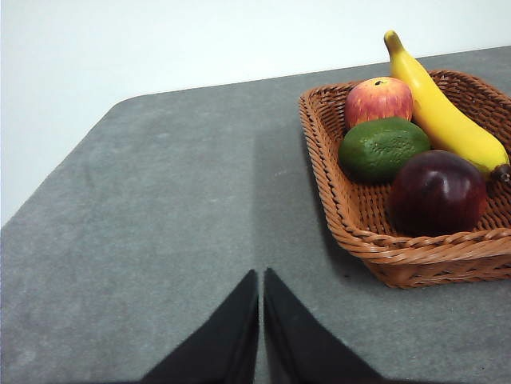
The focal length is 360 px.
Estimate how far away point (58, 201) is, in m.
0.41
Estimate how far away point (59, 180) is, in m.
0.45
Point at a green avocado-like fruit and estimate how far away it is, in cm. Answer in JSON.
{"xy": [383, 147], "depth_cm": 31.3}
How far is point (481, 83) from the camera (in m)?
0.38
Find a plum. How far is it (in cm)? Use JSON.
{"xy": [438, 193], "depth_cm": 24.1}
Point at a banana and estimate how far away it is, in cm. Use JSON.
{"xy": [443, 117], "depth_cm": 34.9}
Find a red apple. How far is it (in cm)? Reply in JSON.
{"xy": [378, 100], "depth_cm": 35.8}
